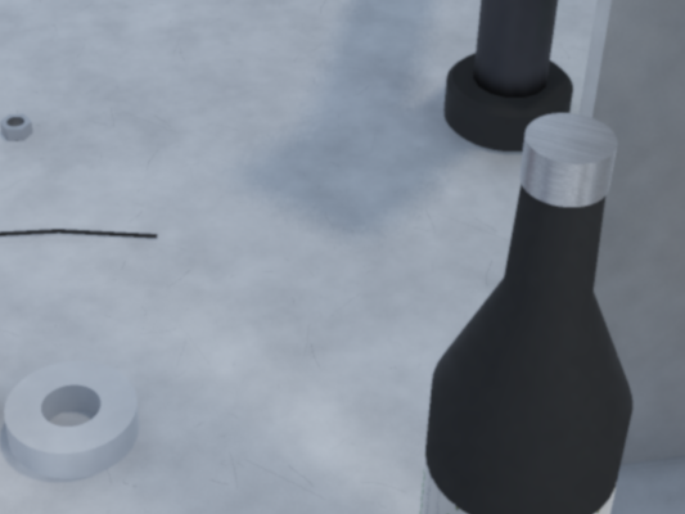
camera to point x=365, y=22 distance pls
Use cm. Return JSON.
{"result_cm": 112.5}
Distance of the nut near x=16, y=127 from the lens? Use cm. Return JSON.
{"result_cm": 97.6}
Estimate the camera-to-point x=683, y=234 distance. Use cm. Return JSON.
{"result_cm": 65.6}
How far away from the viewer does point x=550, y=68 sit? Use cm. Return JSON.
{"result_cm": 100.9}
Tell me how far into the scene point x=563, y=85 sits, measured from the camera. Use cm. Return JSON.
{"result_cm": 99.2}
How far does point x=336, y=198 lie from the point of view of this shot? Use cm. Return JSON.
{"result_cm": 93.8}
